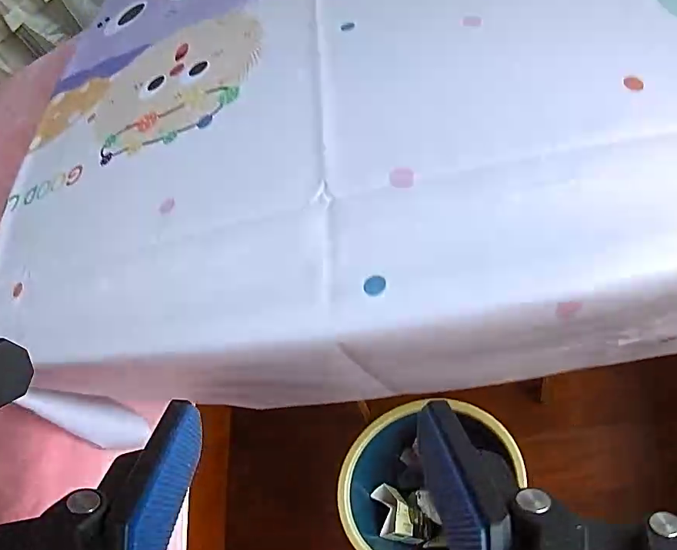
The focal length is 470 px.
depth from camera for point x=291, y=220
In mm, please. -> 252 millimeters.
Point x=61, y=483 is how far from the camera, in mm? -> 424 millimeters.
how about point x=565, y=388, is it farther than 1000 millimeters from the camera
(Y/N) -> N.
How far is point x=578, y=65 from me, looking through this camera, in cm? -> 23.7 centimeters.
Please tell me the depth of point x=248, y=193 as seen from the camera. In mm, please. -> 272 millimeters.
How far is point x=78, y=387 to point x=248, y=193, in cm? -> 19.4 centimeters.
